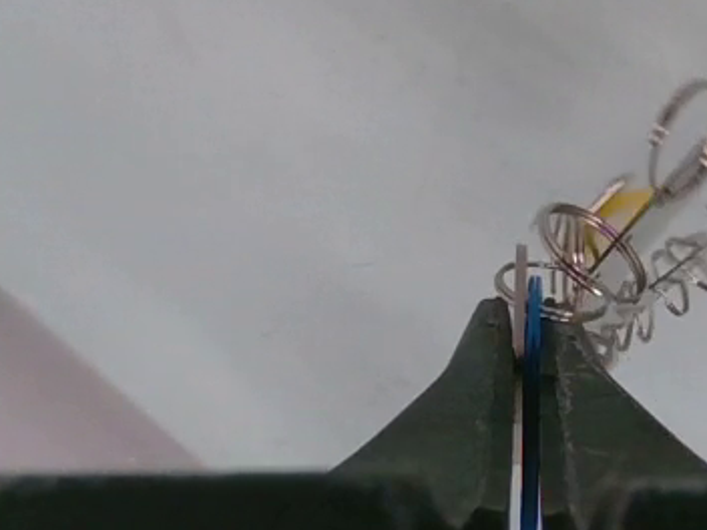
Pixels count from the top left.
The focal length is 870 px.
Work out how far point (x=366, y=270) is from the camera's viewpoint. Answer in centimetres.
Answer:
51 centimetres.
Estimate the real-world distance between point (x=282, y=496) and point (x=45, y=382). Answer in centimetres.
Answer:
78 centimetres.
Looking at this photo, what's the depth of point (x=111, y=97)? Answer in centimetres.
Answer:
59 centimetres.
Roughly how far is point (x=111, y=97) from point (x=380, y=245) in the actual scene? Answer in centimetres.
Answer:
22 centimetres.
